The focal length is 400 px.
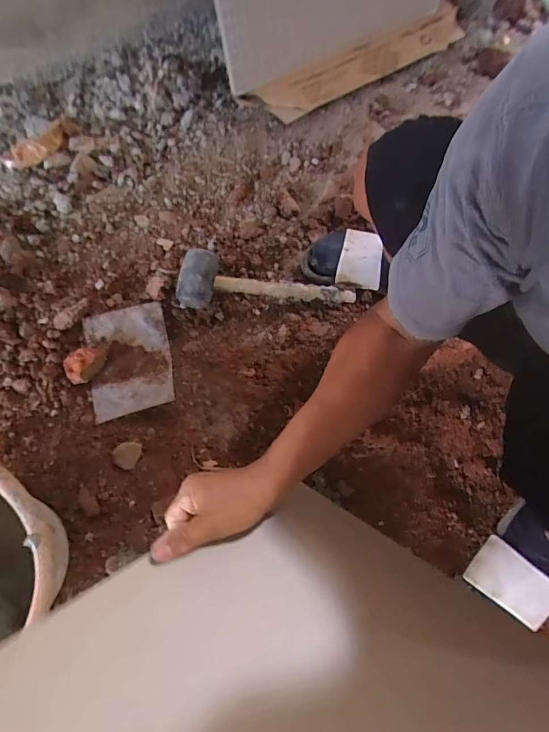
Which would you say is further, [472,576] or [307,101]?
[307,101]

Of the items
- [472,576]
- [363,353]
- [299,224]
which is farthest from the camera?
[299,224]

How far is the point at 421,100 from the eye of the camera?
88.0 cm

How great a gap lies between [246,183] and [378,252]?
1.076ft

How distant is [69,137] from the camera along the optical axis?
82.7 centimetres

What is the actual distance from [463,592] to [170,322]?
58.3 cm

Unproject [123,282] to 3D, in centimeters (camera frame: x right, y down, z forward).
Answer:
(-28.1, -15.6, 74.8)

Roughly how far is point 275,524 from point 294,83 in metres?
0.89

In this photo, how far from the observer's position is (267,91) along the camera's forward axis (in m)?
0.87

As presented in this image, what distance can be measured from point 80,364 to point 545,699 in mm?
668

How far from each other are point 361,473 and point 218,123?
0.78 metres

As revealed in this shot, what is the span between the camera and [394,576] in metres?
0.36

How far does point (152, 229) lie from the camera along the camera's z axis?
799mm

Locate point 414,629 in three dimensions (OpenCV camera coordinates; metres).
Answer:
(0.113, 0.211, 0.323)

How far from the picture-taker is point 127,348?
69.5cm

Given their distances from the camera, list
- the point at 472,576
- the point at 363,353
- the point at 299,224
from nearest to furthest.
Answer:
the point at 363,353
the point at 472,576
the point at 299,224

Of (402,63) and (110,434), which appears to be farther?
(402,63)

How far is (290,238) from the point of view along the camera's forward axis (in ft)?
2.51

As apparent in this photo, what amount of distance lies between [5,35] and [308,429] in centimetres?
103.4

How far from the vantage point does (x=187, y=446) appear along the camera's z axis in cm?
65.2

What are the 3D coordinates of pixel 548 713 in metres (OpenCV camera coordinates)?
(0.191, 0.242, 0.280)

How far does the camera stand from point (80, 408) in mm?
657
